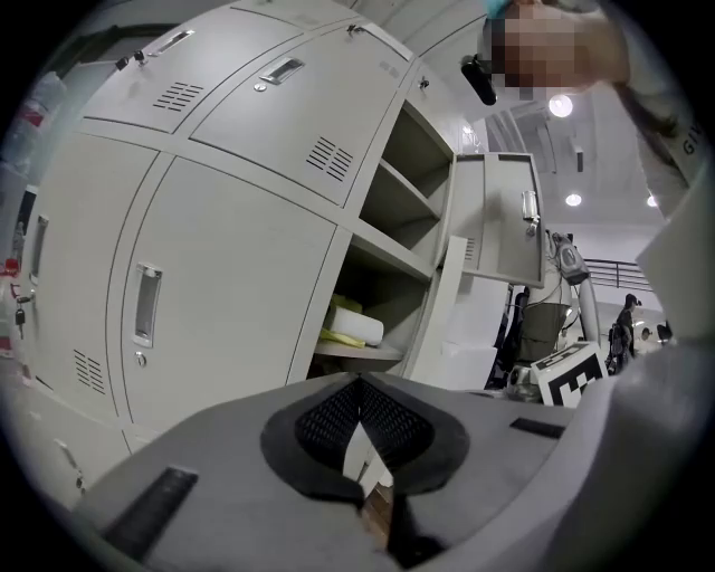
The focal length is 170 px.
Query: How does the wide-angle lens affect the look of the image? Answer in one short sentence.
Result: It gives a curved fisheye distortion with dark, rounded corners.
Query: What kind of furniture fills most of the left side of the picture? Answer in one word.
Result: Lockers
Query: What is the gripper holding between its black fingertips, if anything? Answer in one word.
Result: Nothing
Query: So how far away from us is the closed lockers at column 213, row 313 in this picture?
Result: 17.7 cm
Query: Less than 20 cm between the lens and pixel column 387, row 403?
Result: yes
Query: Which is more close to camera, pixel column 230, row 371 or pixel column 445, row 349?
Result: pixel column 230, row 371
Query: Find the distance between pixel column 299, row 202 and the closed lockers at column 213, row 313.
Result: 19.2 cm
